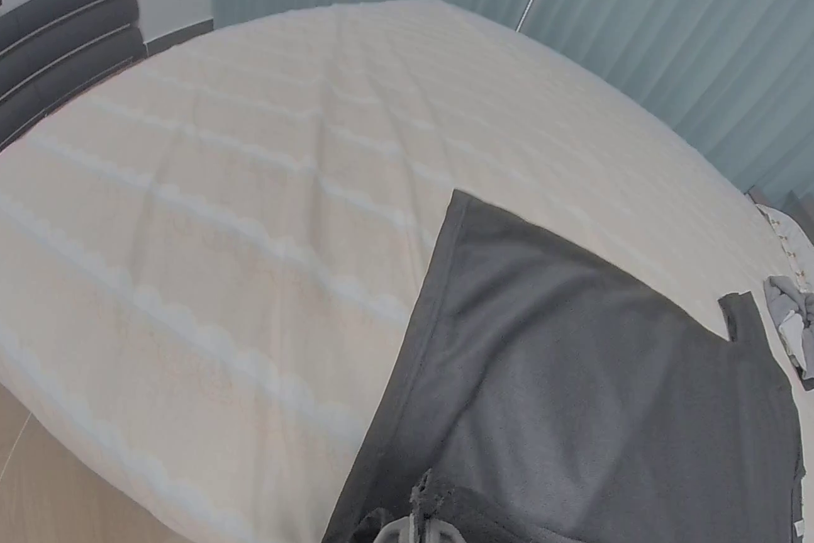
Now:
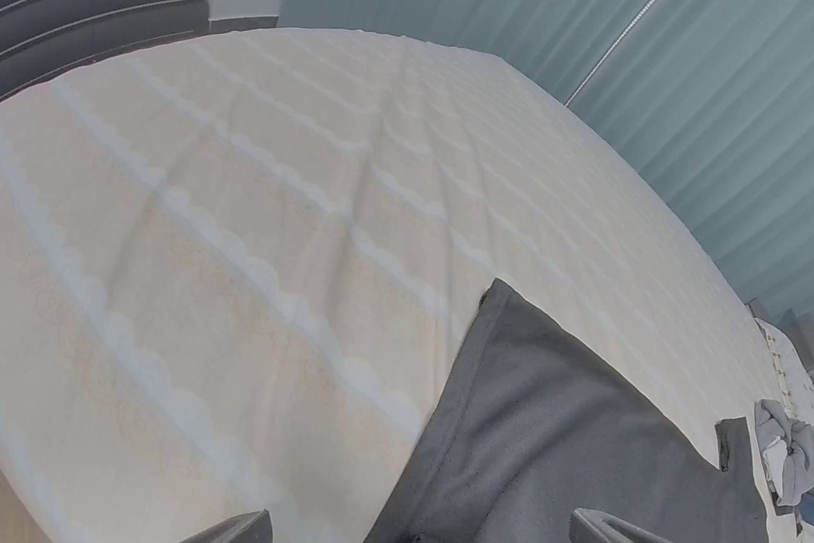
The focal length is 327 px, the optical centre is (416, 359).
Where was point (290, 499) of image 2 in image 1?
[307, 388]
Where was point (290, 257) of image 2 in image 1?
[272, 211]
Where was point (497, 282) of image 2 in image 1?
[456, 192]
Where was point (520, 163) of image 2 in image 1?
[470, 92]
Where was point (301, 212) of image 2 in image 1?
[274, 176]
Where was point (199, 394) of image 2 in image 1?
[221, 325]
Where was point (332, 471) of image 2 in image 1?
[338, 362]
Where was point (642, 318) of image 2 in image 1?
[619, 208]
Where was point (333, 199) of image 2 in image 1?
[298, 159]
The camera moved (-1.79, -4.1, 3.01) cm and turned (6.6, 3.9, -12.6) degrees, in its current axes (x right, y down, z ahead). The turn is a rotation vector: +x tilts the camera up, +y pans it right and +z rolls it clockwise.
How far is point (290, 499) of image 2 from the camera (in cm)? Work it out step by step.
Same point in image 1: (307, 388)
Lens distortion: too large to triangulate
Depth: about 13.1 cm
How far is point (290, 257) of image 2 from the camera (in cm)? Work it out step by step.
Same point in image 1: (272, 211)
Lens distortion: too large to triangulate
Depth: about 18.2 cm
